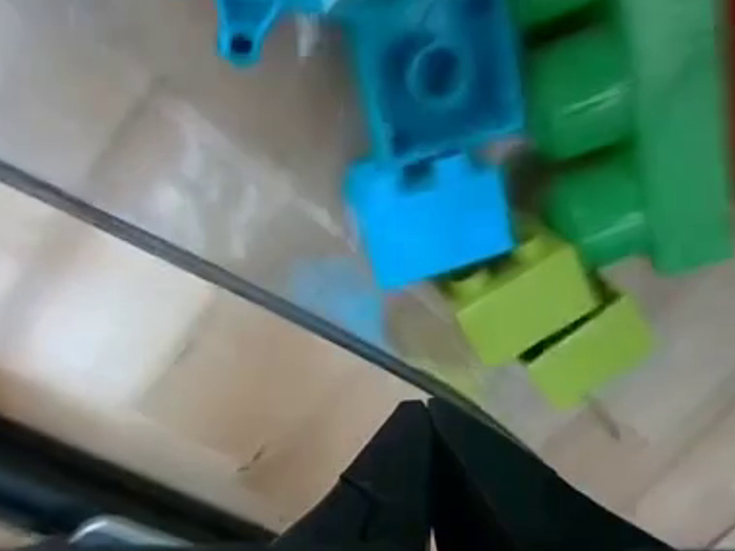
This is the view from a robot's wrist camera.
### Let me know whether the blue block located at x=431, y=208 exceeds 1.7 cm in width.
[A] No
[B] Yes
[B] Yes

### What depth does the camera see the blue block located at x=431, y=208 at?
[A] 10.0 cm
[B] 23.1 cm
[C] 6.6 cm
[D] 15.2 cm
[D] 15.2 cm

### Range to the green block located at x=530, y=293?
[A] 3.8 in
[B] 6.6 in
[B] 6.6 in

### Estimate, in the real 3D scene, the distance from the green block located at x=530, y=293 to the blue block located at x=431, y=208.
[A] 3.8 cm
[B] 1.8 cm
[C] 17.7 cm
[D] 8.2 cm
[A] 3.8 cm

